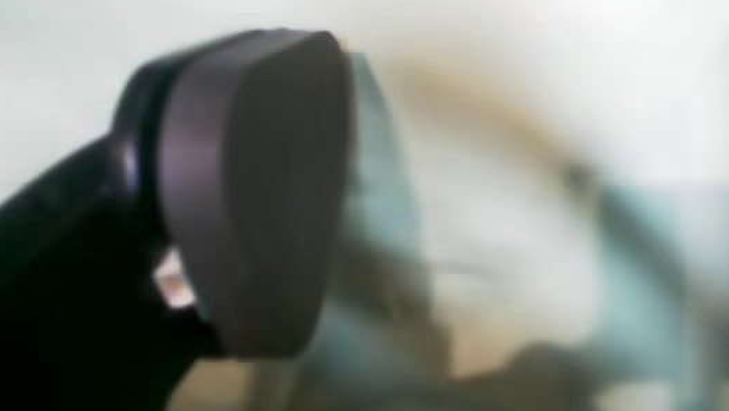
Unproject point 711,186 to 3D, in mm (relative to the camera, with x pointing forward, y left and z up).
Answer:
(139, -68, 3)

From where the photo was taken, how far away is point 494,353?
6.51 inches

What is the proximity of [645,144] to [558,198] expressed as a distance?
21 mm

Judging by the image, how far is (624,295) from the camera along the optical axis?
0.152 metres

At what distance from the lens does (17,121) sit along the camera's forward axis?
7.39 inches

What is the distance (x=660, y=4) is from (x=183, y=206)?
10.0cm

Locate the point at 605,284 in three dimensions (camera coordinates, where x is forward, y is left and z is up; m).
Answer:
(0.152, -0.049, -0.017)

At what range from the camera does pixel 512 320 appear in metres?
0.162

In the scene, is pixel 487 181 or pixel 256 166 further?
pixel 487 181

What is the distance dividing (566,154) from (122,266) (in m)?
0.095

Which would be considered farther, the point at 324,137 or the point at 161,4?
the point at 161,4

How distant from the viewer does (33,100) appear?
185mm

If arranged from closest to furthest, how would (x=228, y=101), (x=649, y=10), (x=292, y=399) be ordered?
(x=228, y=101), (x=649, y=10), (x=292, y=399)

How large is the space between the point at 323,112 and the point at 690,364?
3.96 inches

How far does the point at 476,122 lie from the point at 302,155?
0.068 m

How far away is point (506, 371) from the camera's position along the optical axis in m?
0.165

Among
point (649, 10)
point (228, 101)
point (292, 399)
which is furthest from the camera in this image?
point (292, 399)

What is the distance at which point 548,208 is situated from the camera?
152mm

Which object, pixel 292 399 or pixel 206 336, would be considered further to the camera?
pixel 292 399

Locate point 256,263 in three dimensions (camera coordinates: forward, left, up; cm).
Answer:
(8.1, 1.0, -0.6)

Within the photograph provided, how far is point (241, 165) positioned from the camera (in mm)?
78

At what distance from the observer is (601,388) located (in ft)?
0.521
